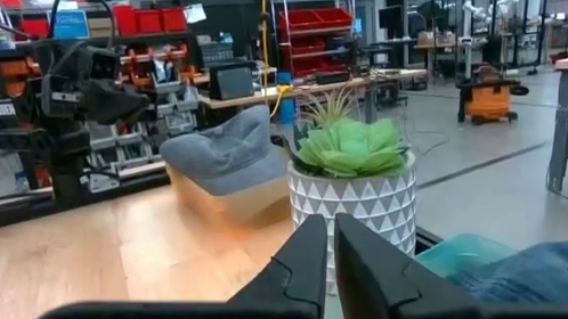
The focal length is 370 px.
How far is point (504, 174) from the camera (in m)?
2.770
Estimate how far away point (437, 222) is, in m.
2.198
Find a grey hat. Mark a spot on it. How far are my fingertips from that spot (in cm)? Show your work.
Where the fingertips would meet: at (325, 227), depth ≈ 10.9 cm
Grey hat: at (226, 156), depth ≈ 57.0 cm
Forward = object depth - fingertip depth = 57.0 - 10.9 = 46.1 cm
Right of the fingertips ≈ -10.9 cm
Down from the fingertips ≈ -3.2 cm
Straight-line distance = sqrt(forward^2 + right^2 + down^2) = sqrt(46.1^2 + (-10.9)^2 + (-3.2)^2) = 47.5 cm
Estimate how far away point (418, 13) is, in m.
5.875
